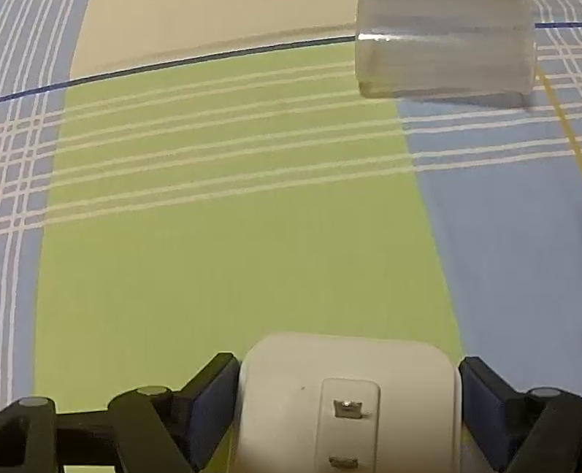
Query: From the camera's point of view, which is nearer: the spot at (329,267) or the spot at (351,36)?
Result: spot at (329,267)
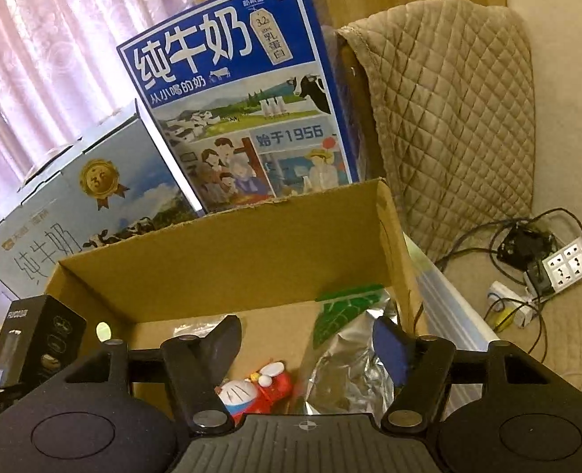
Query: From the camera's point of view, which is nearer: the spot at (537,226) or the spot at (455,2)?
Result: spot at (455,2)
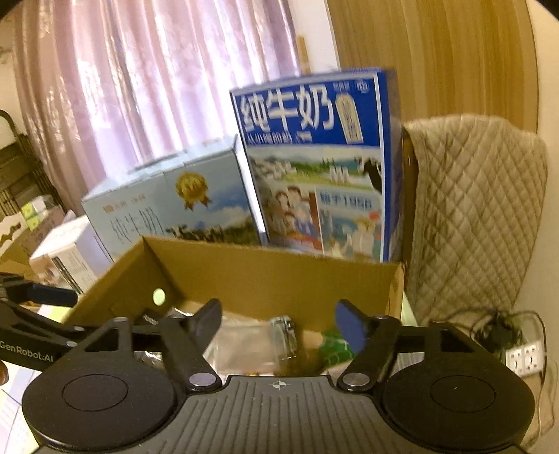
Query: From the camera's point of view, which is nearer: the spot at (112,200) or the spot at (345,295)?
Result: spot at (345,295)
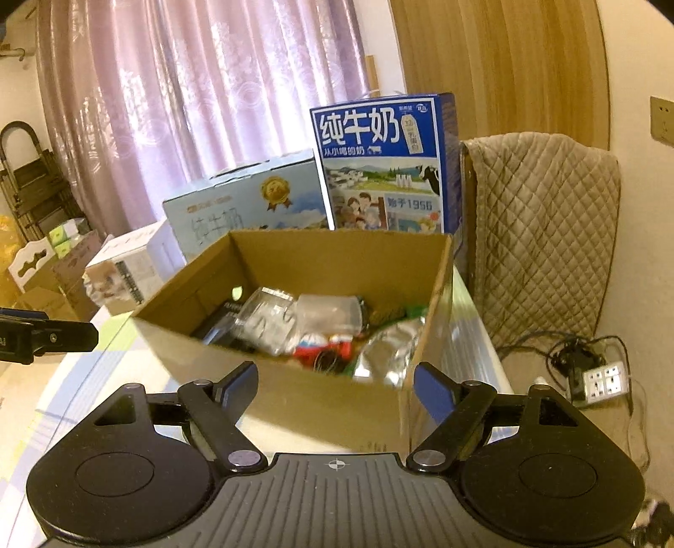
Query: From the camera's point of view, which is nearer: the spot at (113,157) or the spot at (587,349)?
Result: spot at (587,349)
